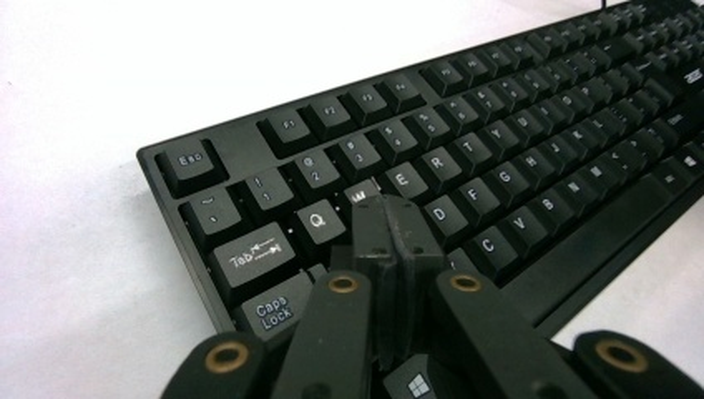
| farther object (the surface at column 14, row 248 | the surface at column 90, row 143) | the surface at column 90, row 143 |
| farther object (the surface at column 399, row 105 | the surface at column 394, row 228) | the surface at column 399, row 105 |
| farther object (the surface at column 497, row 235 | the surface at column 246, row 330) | the surface at column 497, row 235 |
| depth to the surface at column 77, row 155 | 138 mm |
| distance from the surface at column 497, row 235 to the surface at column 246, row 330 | 93 mm |
